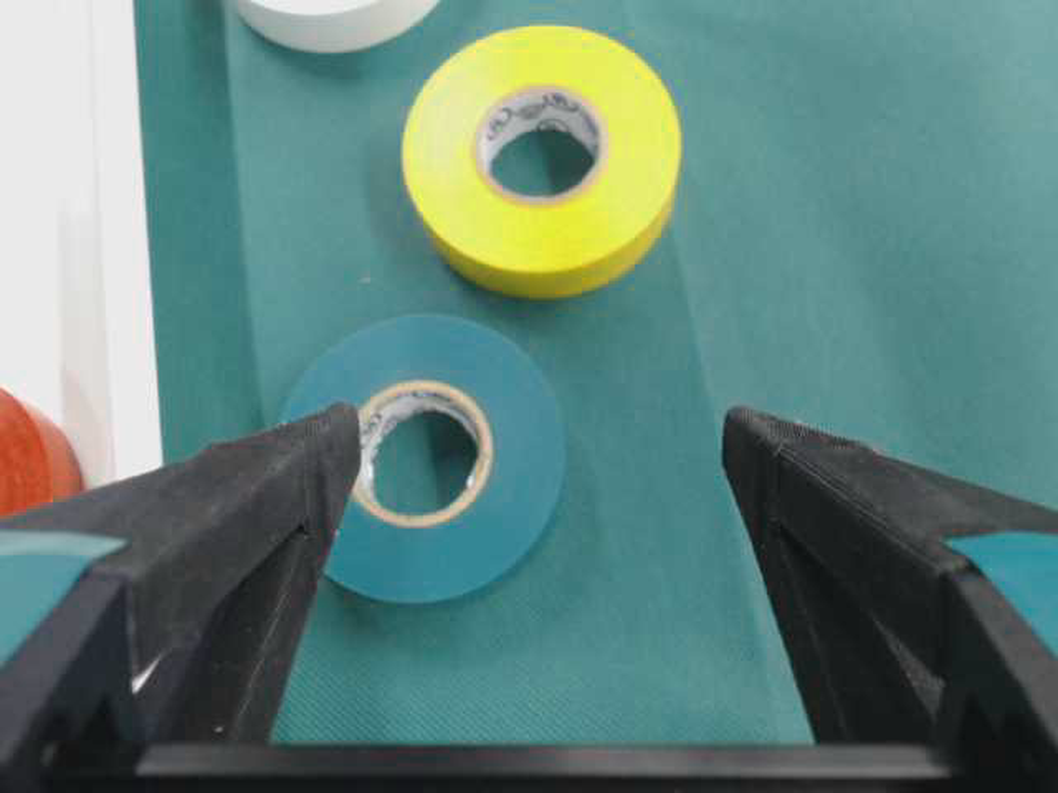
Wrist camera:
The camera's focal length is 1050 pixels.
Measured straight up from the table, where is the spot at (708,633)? 0.0 cm.
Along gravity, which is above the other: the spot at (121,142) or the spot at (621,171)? The spot at (121,142).
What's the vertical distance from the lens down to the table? 26.4 cm.
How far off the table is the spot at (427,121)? 1.9 cm.
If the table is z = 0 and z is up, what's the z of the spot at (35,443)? 2.1 cm.
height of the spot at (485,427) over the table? 1.9 cm.
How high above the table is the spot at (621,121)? 1.9 cm.
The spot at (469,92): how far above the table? 1.9 cm.
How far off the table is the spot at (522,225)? 1.8 cm.
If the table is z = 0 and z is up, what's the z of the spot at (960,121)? 0.0 cm.
